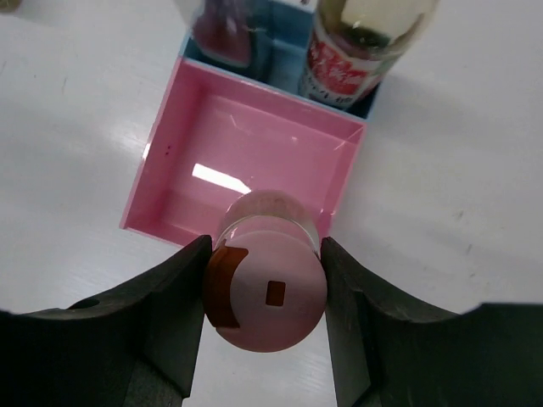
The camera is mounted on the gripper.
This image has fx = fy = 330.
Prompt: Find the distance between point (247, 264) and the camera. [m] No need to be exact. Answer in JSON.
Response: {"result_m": 0.12}

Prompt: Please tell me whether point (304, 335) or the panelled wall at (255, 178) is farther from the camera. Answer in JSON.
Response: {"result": null}

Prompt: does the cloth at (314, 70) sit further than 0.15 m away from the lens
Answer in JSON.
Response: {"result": null}

